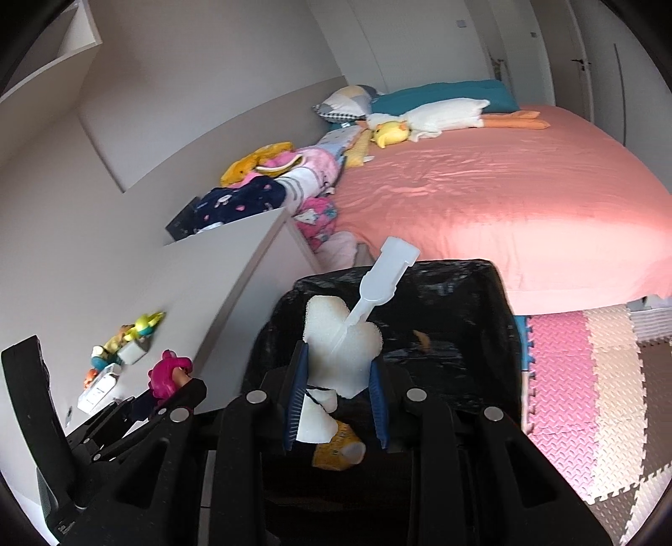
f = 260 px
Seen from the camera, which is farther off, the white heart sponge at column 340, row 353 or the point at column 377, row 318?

point at column 377, row 318

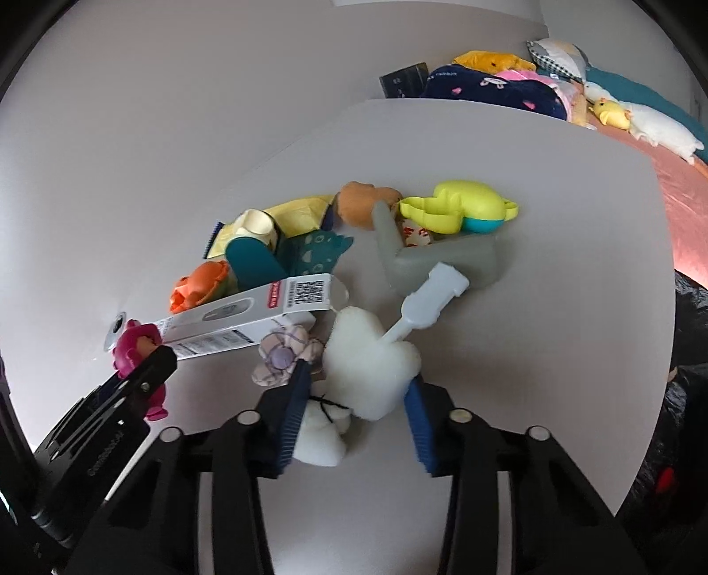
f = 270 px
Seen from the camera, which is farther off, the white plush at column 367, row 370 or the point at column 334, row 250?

point at column 334, row 250

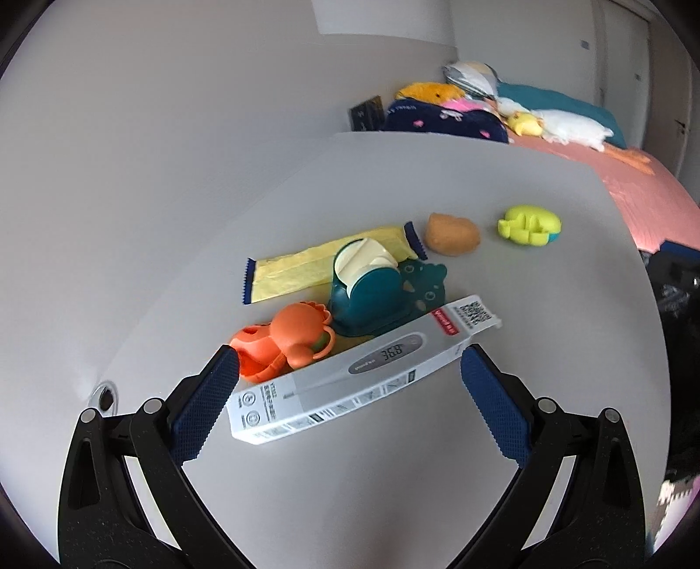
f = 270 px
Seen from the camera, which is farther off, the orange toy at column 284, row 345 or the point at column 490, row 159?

point at column 490, row 159

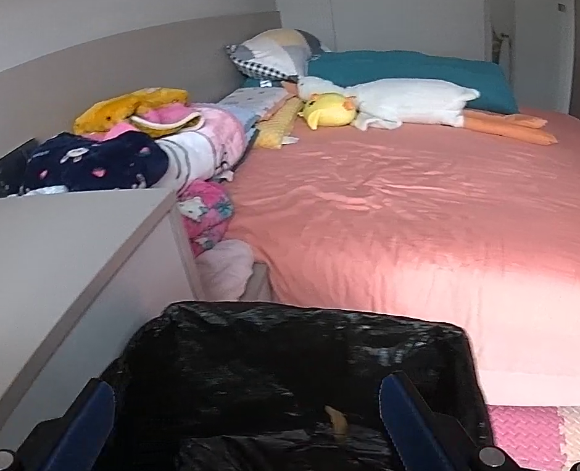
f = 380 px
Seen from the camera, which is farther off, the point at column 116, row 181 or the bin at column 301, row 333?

point at column 116, row 181

